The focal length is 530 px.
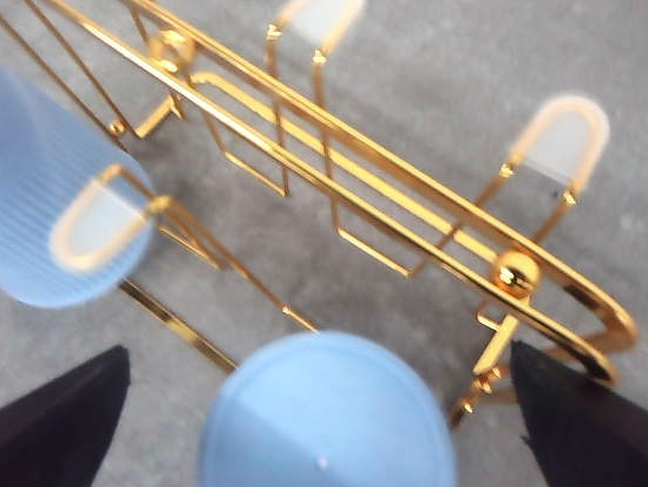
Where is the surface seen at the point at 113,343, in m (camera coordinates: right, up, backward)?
(-0.107, -0.051, -0.273)

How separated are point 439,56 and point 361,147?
0.185 m

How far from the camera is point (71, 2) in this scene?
13.49 inches

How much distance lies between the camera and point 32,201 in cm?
20.3

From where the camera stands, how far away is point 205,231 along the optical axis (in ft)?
0.929

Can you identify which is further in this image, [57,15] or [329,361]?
[57,15]

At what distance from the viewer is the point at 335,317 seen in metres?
0.271

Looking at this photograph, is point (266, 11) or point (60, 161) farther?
point (266, 11)

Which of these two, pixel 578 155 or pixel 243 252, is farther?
pixel 243 252

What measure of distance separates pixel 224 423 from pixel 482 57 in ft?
0.895

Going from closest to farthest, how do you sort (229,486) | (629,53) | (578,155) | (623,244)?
(229,486) < (578,155) < (623,244) < (629,53)

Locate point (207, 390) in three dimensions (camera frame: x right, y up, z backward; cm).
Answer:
(-5.7, -7.2, -26.3)

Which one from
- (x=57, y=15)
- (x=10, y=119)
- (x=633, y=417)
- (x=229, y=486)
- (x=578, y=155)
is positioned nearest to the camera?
(x=633, y=417)

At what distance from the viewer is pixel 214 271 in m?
0.281

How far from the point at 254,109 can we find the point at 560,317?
0.198 metres

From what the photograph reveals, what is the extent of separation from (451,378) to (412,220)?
83mm

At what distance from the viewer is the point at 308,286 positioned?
276mm

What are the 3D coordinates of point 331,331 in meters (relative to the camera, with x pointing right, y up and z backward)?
(0.004, -0.044, -0.268)

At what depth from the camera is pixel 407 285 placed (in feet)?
0.899

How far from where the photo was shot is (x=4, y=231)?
20.0 centimetres

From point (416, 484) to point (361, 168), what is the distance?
0.674 feet

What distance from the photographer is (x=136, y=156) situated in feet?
1.002

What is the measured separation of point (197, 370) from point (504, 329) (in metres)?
0.152
